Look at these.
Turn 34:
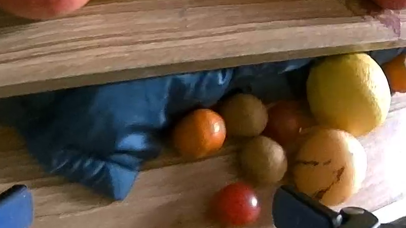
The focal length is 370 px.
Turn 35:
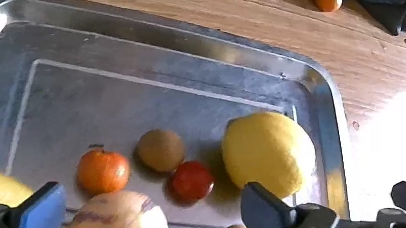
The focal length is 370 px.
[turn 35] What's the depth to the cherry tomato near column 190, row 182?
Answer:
That's 226 millimeters.
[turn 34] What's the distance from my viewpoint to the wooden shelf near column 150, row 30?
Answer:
I'd say 171 millimeters.
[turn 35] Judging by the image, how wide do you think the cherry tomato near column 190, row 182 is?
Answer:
Looks like 27 millimeters.
